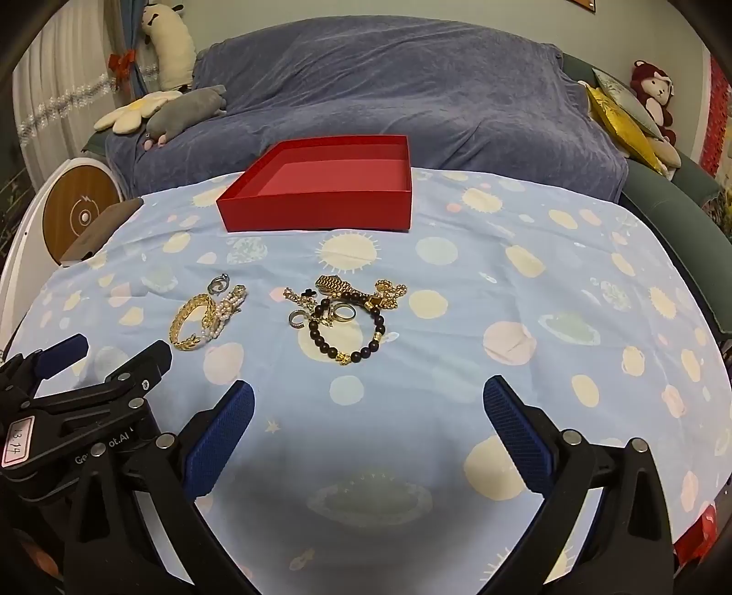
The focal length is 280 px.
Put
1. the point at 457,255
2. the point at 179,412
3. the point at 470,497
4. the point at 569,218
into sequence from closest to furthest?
the point at 470,497
the point at 179,412
the point at 457,255
the point at 569,218

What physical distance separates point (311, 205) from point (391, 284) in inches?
5.11

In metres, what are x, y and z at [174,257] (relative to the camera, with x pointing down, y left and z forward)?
(-0.051, 0.252, 0.306)

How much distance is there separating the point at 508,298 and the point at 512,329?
3.6cm

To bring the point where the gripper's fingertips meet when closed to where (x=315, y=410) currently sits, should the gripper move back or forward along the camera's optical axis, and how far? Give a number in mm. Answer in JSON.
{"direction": "forward", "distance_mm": 53}

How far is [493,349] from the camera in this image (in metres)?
0.209

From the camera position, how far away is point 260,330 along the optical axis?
22.9 centimetres

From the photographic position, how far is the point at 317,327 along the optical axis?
0.229 m

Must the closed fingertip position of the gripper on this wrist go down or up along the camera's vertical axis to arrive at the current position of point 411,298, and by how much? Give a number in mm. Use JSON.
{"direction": "up", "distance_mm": 35}

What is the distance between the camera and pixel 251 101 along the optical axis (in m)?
1.036

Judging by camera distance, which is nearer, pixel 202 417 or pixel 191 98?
pixel 202 417

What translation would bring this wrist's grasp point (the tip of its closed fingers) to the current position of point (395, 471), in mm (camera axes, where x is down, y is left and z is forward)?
(73, -17, 22)

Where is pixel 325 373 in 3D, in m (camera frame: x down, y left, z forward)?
(0.056, 0.030, 0.202)

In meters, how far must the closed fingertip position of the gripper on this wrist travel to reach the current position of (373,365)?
0.078

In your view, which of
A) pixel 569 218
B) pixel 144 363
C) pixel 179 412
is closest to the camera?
pixel 144 363

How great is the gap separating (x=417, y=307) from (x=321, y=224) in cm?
15.3

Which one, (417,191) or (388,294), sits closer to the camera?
(388,294)

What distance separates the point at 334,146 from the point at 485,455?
50.7 centimetres

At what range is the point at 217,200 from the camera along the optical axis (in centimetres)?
30.2

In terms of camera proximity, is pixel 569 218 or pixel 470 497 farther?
pixel 569 218

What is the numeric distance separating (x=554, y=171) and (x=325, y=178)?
817mm

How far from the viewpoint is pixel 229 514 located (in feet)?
0.413

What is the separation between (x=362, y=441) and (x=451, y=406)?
66 millimetres

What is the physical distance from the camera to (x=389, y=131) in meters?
0.759

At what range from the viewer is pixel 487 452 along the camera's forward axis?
0.506 feet

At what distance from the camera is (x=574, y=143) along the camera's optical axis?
0.707m

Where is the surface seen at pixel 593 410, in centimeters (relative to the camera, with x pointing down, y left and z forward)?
(9.2, -18.4, 15.9)
